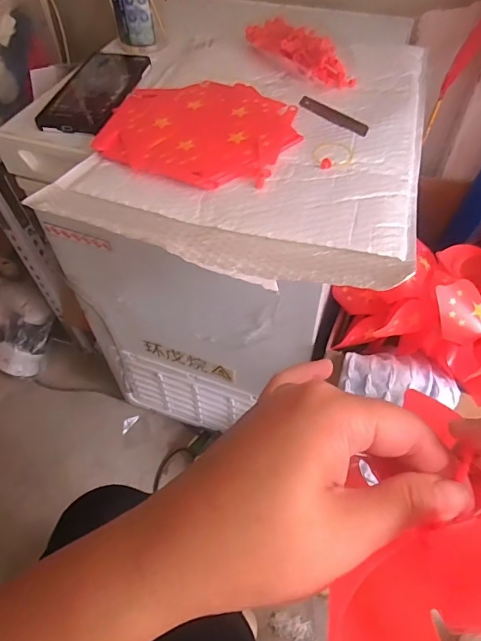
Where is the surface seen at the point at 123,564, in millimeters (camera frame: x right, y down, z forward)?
(-40, 83, 153)

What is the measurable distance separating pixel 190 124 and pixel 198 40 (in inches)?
8.80

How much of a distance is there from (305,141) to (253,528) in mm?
393

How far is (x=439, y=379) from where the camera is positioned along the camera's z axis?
20.09 inches

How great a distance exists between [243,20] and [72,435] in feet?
2.660

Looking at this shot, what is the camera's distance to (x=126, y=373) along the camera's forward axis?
32.62 inches

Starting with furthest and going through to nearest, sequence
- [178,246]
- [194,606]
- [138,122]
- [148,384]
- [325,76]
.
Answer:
[148,384] > [325,76] > [138,122] > [178,246] > [194,606]

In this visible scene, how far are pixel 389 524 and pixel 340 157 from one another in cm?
35.4

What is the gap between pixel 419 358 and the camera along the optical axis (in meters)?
0.536

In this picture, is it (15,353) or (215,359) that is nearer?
(215,359)

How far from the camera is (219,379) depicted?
0.727 m

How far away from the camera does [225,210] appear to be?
38.3 centimetres

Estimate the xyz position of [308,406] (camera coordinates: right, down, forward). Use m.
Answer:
(0.025, 0.032, 0.164)

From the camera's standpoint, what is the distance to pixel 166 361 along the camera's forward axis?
29.27 inches

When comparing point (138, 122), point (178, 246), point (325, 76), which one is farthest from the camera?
point (325, 76)

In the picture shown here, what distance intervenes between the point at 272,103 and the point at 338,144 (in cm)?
9.4

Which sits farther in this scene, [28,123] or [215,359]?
[215,359]

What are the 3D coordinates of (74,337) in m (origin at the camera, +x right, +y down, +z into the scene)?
(-0.371, 0.038, 1.000)

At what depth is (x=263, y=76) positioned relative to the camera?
53.7 cm

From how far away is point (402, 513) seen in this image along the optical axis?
163mm

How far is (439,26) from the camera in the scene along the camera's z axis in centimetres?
65.6

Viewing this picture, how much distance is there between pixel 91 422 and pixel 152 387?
0.205m

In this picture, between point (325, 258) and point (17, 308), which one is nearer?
point (325, 258)
